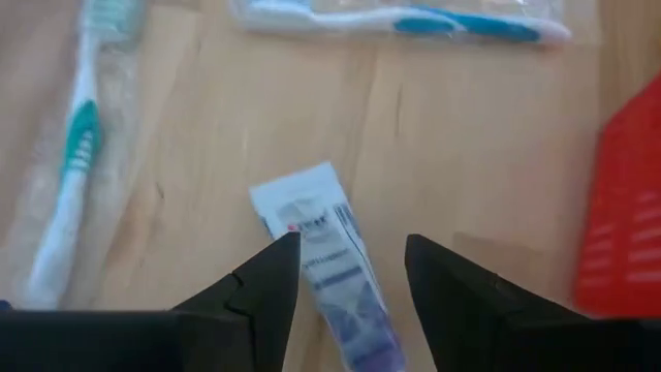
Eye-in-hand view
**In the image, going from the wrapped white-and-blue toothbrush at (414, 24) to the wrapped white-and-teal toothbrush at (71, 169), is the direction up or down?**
down

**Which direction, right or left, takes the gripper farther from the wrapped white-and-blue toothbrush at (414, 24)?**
left

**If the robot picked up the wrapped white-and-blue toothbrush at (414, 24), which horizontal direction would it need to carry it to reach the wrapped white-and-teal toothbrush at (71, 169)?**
left

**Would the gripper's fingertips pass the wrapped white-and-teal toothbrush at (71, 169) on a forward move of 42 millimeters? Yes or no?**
yes

